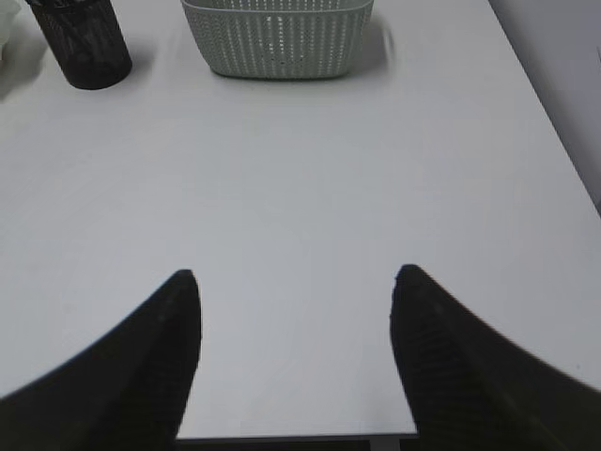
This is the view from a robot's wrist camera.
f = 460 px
> Guess how far the basket at pixel column 247, row 38 is from the lens.
46.0 cm
> Lateral offset, tool tip to the basket at pixel column 247, row 38?
left 4.3 cm
> Where does the basket at pixel column 247, row 38 lie vertically with respect to the gripper's line of approach, according to the wrist camera?
up 3.7 cm
